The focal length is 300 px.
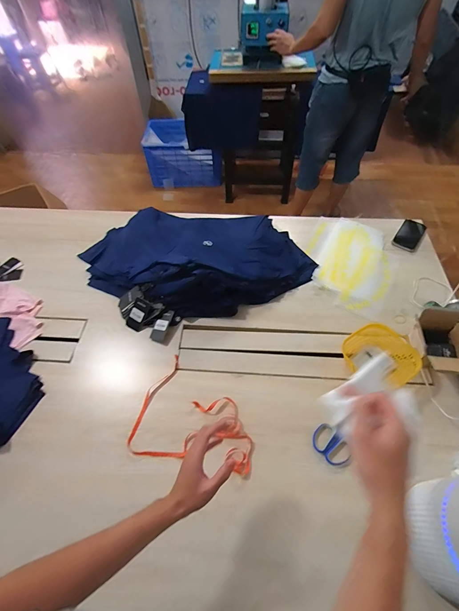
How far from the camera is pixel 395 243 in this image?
3.476ft

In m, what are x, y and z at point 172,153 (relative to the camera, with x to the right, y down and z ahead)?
(-0.428, -1.147, 2.257)

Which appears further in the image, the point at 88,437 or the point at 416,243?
the point at 416,243

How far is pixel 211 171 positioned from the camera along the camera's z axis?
236.8 centimetres

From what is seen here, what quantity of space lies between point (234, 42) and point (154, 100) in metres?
0.710

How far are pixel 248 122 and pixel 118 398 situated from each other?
2.007 metres

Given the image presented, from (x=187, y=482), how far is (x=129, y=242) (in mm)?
781

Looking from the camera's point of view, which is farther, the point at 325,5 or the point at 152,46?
the point at 152,46

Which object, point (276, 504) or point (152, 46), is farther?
point (152, 46)

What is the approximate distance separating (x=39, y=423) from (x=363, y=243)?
1.137 m

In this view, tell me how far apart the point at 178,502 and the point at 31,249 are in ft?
3.483

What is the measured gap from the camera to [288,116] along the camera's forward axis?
83.01 inches

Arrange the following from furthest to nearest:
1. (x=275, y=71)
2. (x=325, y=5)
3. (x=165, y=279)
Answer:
(x=275, y=71) → (x=325, y=5) → (x=165, y=279)

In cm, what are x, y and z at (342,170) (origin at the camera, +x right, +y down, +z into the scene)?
(69.0, -82.5, 182.1)

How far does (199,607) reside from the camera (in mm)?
548

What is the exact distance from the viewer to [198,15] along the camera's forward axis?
190.1cm

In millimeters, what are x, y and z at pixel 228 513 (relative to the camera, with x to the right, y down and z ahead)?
(-2, 447, 642)

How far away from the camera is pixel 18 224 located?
1.213 meters

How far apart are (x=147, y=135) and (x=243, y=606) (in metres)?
2.544

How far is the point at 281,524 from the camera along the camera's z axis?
618 millimetres

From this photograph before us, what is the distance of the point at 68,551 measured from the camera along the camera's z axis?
1.333 feet

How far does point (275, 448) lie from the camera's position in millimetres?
715

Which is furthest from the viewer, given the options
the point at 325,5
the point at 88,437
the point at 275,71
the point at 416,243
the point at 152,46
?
the point at 152,46
